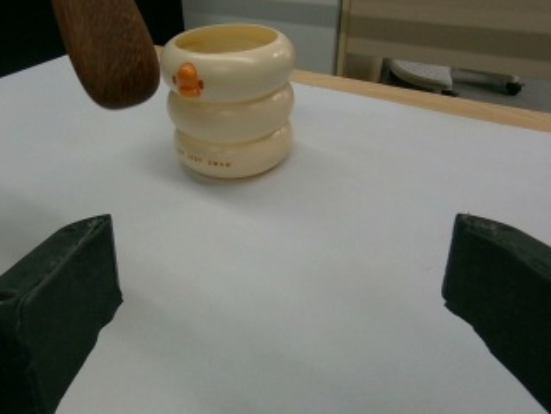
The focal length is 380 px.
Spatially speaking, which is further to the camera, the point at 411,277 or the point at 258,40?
the point at 258,40

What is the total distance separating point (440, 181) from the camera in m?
0.307

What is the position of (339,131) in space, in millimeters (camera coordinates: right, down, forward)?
(62, -74, 374)

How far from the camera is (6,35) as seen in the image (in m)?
1.033

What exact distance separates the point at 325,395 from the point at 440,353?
0.062 meters

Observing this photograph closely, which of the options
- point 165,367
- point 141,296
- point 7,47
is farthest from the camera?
point 7,47

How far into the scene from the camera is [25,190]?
0.981 ft

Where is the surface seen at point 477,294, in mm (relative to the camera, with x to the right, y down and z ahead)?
(45, 20, 89)

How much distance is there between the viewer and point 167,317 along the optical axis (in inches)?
8.14

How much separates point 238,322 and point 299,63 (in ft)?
4.981

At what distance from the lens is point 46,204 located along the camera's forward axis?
284 millimetres

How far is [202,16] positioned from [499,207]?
5.629ft

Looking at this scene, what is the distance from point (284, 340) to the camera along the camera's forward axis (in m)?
0.197

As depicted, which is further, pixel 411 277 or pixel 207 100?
pixel 207 100

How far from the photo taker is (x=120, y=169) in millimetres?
322

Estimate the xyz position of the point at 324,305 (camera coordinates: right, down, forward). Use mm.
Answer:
(27, 55, 215)

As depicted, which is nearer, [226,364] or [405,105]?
[226,364]

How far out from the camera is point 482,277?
87 mm

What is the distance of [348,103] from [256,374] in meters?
0.323

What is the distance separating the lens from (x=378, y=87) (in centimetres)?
50.2

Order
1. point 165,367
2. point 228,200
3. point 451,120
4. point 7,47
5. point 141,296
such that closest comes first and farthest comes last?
point 165,367, point 141,296, point 228,200, point 451,120, point 7,47

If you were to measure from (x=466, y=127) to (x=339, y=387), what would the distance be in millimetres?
298

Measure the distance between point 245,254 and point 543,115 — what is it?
0.380 metres
